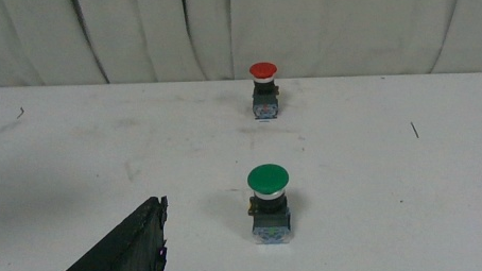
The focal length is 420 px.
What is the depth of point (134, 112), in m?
0.64
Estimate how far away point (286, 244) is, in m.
0.42
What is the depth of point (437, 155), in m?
0.53
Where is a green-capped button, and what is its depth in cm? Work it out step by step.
Pixel: (268, 179)
Opposite edges: (247, 179), (288, 179)
Span in the image = 288 − 247 = 41 px
Real span ≈ 3.7 cm
Depth = focal length × real span ÷ span in the image = 420 × 3.7 ÷ 41 = 37.9 cm
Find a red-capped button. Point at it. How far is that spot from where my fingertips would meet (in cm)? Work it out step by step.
Where the fingertips would meet: at (319, 199), depth ≈ 10.0 cm
Red-capped button: at (265, 69), depth ≈ 58.1 cm
Ahead = object depth − fingertip depth = 58.1 − 10.0 = 48.1 cm
Right of the fingertips ≈ -3.6 cm
Down from the fingertips ≈ -7.0 cm
Straight-line distance = √(ahead² + right² + down²) = √(48.1² + (-3.6)² + (-7.0)²) = 48.7 cm
